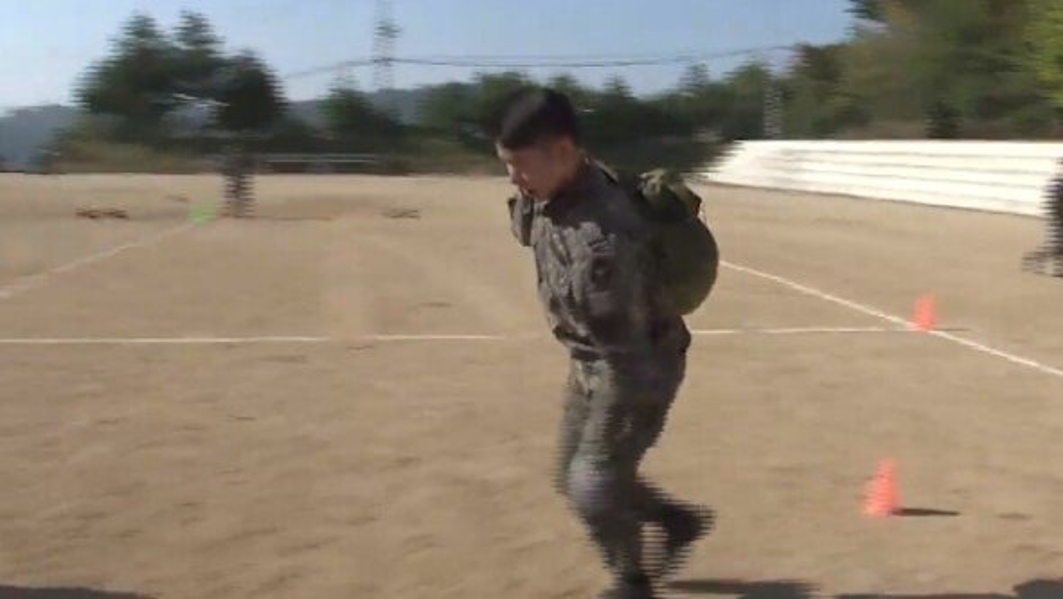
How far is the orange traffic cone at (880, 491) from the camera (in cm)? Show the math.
Endpoints: (882, 460), (882, 516)
Actual size ≈ 22.9 cm
Apparent size = 516 - 460 = 56 px
Focal length ≈ 1480 px
Depth = focal length · actual size / apparent size = 1480 · 22.9 / 56 = 605.2 cm
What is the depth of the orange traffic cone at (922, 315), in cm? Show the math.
Endpoints: (924, 295), (924, 331)
Actual size ≈ 29.9 cm
Apparent size = 331 - 295 = 36 px
Depth = focal length · actual size / apparent size = 1480 · 29.9 / 36 = 1229.2 cm
